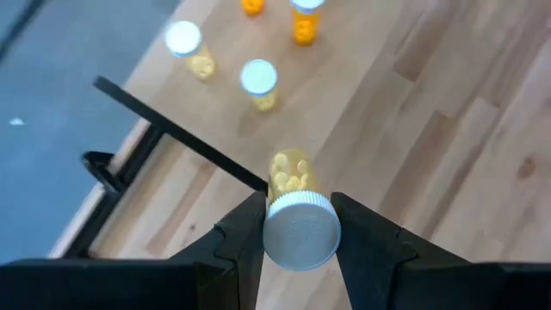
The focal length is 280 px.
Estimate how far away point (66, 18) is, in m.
1.25
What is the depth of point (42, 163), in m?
1.21
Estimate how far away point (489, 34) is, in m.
0.41
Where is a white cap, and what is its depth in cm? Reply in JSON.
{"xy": [295, 214], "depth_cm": 8.6}
